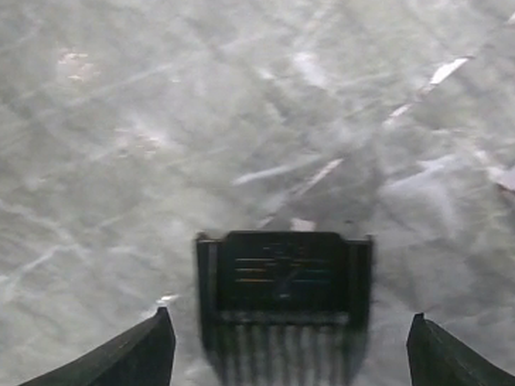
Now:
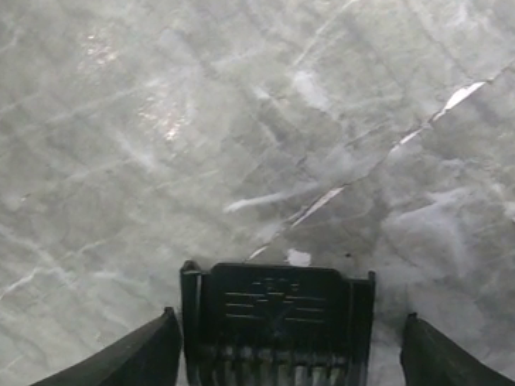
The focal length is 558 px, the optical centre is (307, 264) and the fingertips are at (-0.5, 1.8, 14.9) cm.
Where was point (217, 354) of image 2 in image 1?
[230, 318]
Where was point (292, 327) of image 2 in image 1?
[299, 289]
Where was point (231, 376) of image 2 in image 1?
[243, 341]
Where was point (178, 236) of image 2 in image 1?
[190, 210]
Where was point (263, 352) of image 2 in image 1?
[273, 315]
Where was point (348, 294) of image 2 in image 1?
[350, 256]
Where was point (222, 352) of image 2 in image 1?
[235, 317]
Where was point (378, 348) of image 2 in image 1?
[378, 308]
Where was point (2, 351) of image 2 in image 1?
[21, 329]
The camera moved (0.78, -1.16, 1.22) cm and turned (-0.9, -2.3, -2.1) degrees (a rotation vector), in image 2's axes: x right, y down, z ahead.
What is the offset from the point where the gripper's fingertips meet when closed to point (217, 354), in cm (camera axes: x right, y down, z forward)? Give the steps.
Same point in image 1: (230, 318)
Lens distortion: small
With the camera's turn undone = (230, 318) rotated by (0.9, 2.3, 2.1) degrees = (251, 307)
Disparity in y = 307 - 354 = -47 px
Pixels from centre = 307 - 264 = 43 px
Depth = (focal length * move down - pixels from centre * move ahead) / disparity = (558 * (-1.16) - 43 * 1.22) / (-47) = (-647.28 - 52.46) / (-47) = -699.74 / (-47) = 14.9 cm
Right of the camera = (x - centre x) * depth / focal length = (217 - 307) * 14.9 / 558 = -2.4 cm
Down from the camera = (y - centre y) * depth / focal length = (354 - 264) * 14.9 / 558 = 2.4 cm
From the fingertips = (right, down, depth) - fingertips = (-2.4, 2.4, 14.9) - (-0.5, 1.8, 14.9) = (-1.9, 0.6, 0.0) cm
Would the fingertips close on that exact spot? yes
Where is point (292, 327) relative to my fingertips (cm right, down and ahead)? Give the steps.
Same point in image 1: (299, 289)
Lens distortion: small
With the camera's turn undone = (299, 289) rotated by (0.9, 2.3, 2.1) degrees = (321, 280)
Disparity in y = 280 - 327 = -47 px
Pixels from centre = 280 - 264 = 16 px
Depth = (focal length * move down - pixels from centre * move ahead) / disparity = (558 * (-1.16) - 16 * 1.22) / (-47) = (-647.28 - 19.52) / (-47) = -666.8 / (-47) = 14.2 cm
Right of the camera = (x - centre x) * depth / focal length = (292 - 307) * 14.2 / 558 = -0.4 cm
Down from the camera = (y - centre y) * depth / focal length = (327 - 264) * 14.2 / 558 = 1.6 cm
From the fingertips = (right, down, depth) - fingertips = (-0.4, 1.6, 14.2) - (-0.5, 1.8, 14.9) = (0.1, -0.2, -0.7) cm
Would the fingertips close on that exact spot? yes
